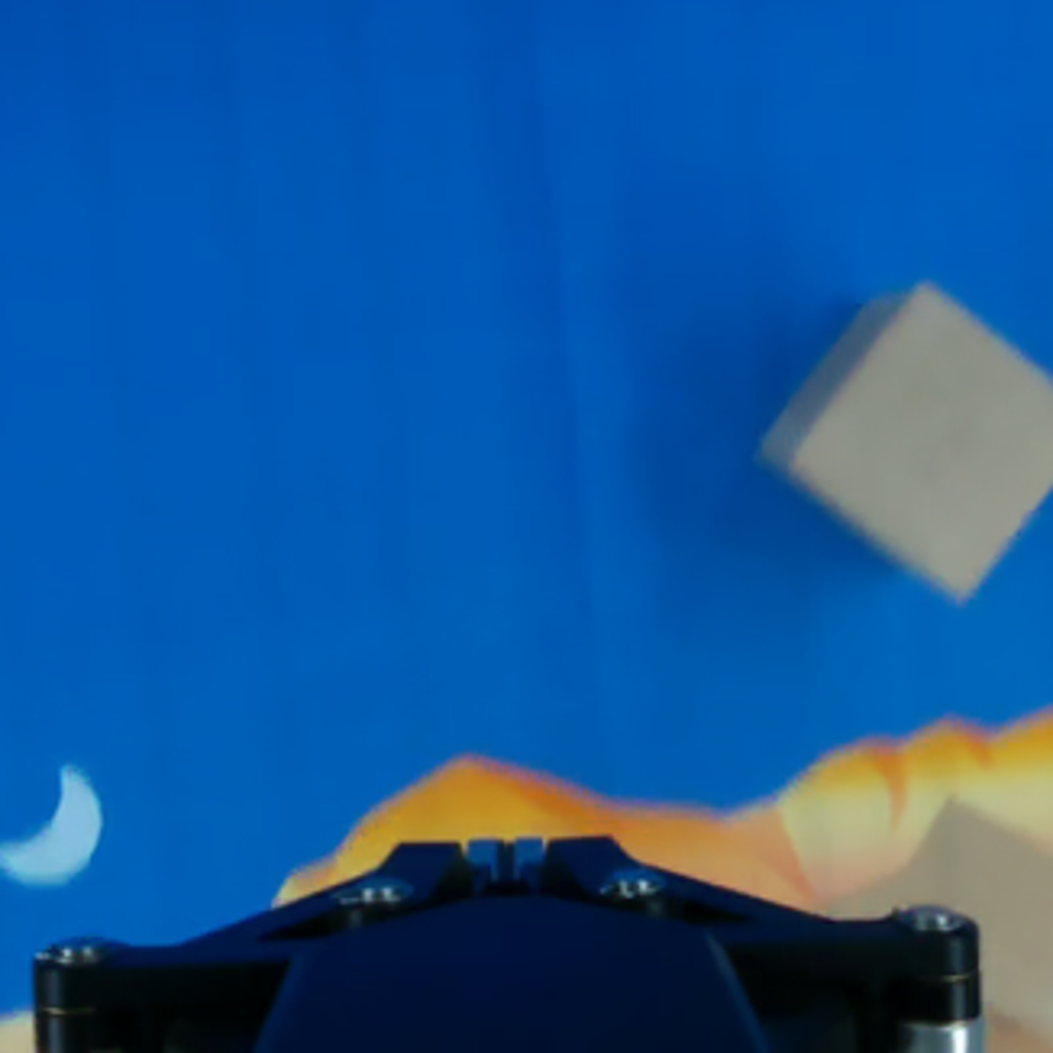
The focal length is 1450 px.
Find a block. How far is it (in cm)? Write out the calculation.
Pixel: (931, 434)
Opposite edges: (858, 528), (1001, 341)
Size in pixels = √((1001 - 858)² + (528 - 341)²) = 235 px
Actual size ≈ 6.1 cm
Distance from the camera = focal length × actual size / size in pixels = 1450 × 6.1 / 235 = 37.6 cm
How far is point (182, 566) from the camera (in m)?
0.451
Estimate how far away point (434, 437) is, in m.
0.447
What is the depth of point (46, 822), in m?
0.457
